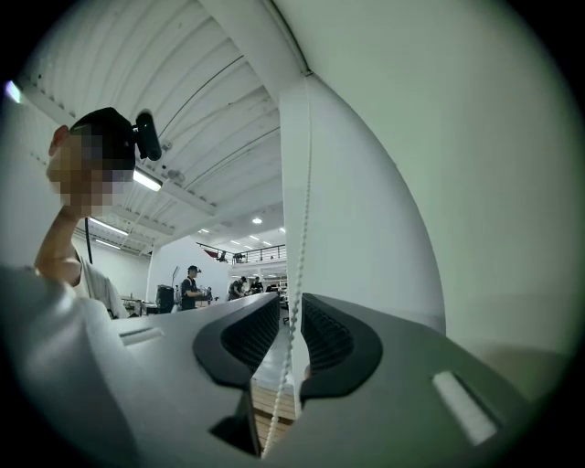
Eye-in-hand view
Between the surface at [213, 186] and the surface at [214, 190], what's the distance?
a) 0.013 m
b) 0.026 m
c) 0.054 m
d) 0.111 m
d
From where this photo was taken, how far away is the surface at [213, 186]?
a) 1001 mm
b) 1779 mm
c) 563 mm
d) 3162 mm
b
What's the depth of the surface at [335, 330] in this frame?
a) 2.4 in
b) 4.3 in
a
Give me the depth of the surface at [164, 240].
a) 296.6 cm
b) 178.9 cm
a
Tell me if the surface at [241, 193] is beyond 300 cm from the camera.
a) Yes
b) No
b
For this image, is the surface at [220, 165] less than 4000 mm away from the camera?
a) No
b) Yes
b
